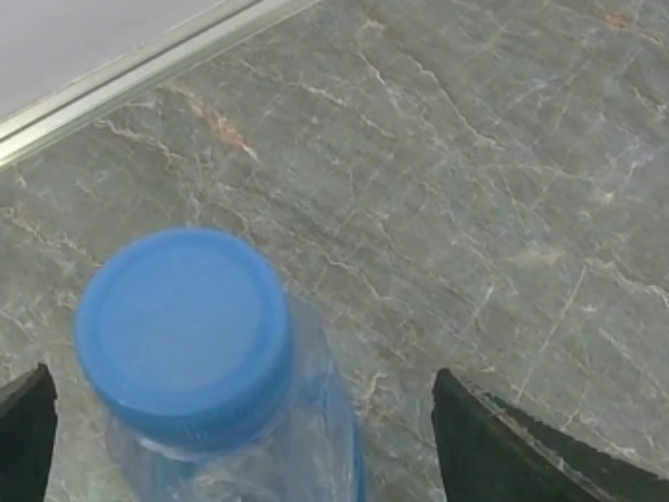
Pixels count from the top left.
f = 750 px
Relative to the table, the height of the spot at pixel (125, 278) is 22.0 cm.
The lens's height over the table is 32.1 cm.
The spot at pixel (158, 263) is 22.0 cm above the table.
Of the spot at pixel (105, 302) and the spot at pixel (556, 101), the spot at pixel (105, 302) is higher.
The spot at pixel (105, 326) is 22.0 cm above the table.
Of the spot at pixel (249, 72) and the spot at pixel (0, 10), the spot at pixel (249, 72) is lower.
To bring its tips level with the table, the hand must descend 17.7 cm.
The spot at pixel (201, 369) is 22.0 cm above the table.
